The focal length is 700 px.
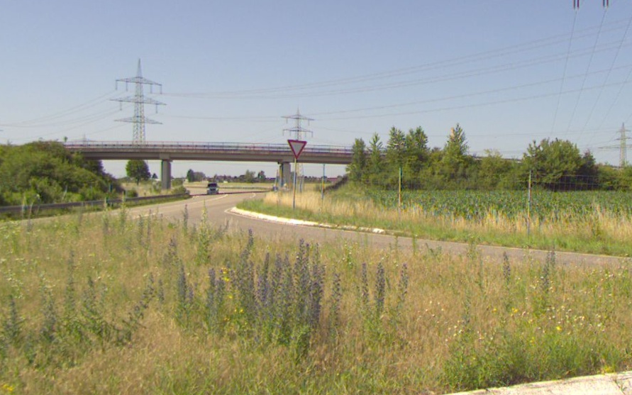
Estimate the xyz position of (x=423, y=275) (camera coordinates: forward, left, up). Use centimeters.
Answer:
(897, -139, -96)

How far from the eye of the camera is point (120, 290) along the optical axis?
25.6 ft

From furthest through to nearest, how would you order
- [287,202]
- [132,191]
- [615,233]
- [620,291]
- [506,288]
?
1. [132,191]
2. [287,202]
3. [615,233]
4. [506,288]
5. [620,291]

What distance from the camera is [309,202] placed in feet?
91.9

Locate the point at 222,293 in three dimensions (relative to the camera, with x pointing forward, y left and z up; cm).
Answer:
(657, 87, -86)

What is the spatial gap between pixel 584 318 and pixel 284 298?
9.18ft

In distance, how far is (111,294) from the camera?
769 cm

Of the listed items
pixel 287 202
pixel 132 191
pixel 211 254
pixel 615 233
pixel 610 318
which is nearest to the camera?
pixel 610 318

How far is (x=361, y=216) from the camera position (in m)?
22.9

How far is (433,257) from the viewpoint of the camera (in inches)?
410

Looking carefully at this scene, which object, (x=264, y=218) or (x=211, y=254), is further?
(x=264, y=218)

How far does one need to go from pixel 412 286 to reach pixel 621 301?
92.7 inches

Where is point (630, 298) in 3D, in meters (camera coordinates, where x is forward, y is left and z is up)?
(7.01, -3.20, -0.98)

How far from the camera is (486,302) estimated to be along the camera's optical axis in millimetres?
6671

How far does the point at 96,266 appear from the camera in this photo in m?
9.20

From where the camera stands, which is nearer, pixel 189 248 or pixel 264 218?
pixel 189 248

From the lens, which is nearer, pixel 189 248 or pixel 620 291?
pixel 620 291

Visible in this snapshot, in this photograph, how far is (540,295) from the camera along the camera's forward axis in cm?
706

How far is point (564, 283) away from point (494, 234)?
10.5 metres

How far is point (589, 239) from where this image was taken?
17191 millimetres

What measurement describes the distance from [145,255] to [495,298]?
5.05 m

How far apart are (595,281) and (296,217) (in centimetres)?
1803

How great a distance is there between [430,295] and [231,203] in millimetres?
27736
